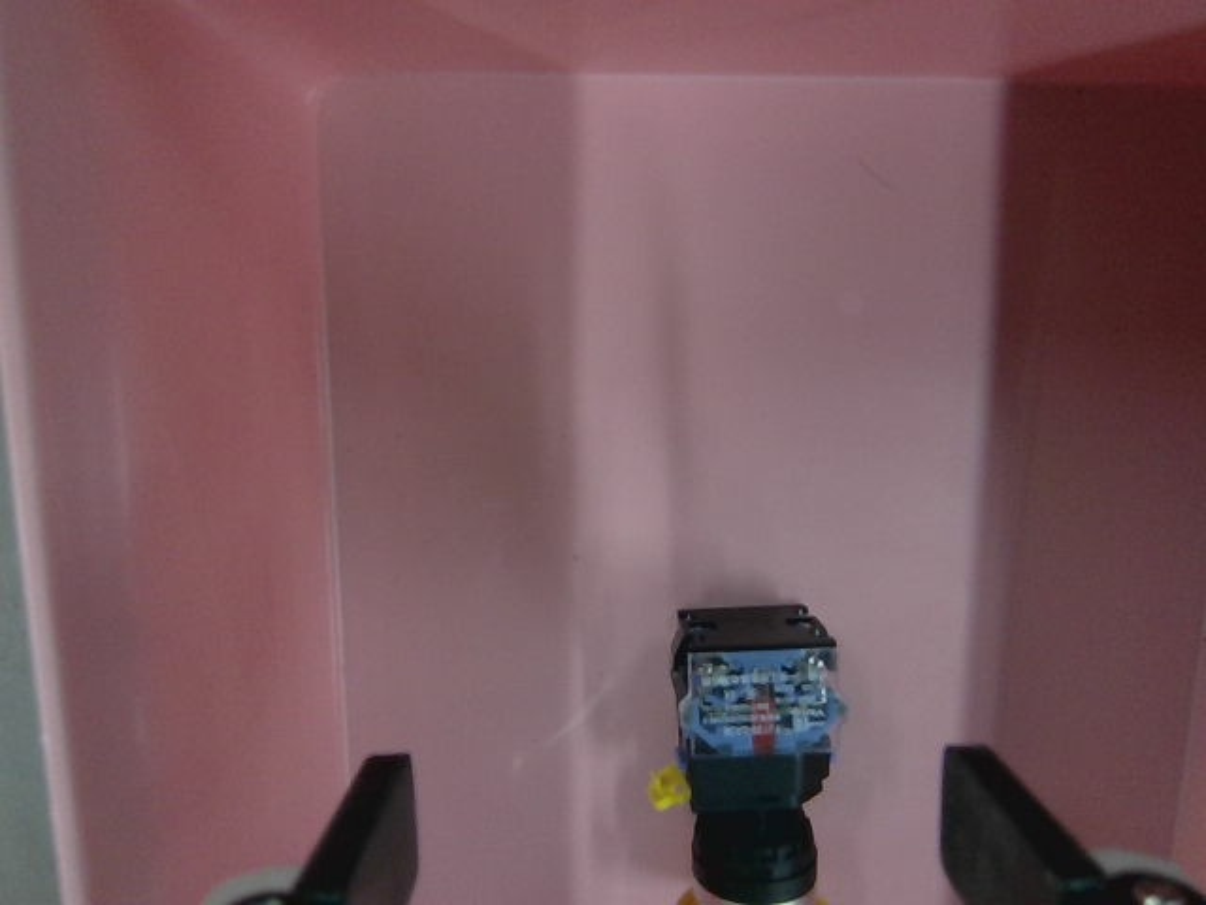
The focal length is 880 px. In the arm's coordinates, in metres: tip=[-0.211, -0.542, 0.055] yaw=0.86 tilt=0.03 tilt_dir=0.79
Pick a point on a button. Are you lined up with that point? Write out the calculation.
Button: at (754, 745)
Spot straight below the gripper: (651, 667)
Error right in the picture ~ 0.019 m
Error up in the picture ~ -0.006 m
Picture right, in the arm's axes = (cos(yaw), sin(yaw)) = (cos(0.86), sin(0.86)) = (0.652, 0.758)
Picture up, in the arm's axes = (-sin(yaw), cos(yaw)) = (-0.758, 0.652)
Move = error right * picture right + error up * picture up = 0.019 * (0.652, 0.758) + (-0.006) * (-0.758, 0.652) = (0.017, 0.010) m
Goal = tip + move = (-0.211, -0.542) + (0.017, 0.010) = (-0.194, -0.532) m
Distance to move = sqrt(0.017**2 + 0.010**2) = 0.01972 m
Lined up (within 0.02 m)? 0.01972 < 0.02, so yes
